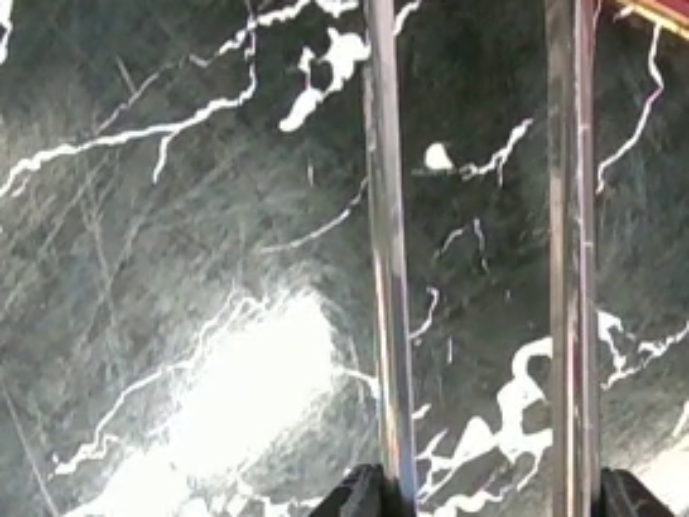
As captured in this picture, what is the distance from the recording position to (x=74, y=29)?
233mm

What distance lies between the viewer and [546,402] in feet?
0.793

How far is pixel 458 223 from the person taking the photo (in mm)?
236

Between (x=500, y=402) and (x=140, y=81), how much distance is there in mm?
112

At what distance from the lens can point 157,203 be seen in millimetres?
239

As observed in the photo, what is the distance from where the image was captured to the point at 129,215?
240mm

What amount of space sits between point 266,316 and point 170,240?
28 millimetres

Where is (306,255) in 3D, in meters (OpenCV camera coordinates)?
(-0.008, 0.000, 0.239)

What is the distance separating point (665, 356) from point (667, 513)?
0.130 m

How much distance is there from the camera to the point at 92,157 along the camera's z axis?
238mm

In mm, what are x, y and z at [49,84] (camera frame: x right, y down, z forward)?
(-64, -38, 235)

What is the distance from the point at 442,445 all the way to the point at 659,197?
8.1cm

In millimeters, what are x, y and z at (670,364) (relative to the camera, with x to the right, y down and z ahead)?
(82, 26, 239)

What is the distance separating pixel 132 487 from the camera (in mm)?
252

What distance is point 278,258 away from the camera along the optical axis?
240 millimetres

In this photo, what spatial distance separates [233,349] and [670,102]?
11.9 cm

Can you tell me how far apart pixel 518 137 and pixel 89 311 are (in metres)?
0.109

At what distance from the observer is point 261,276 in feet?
0.790
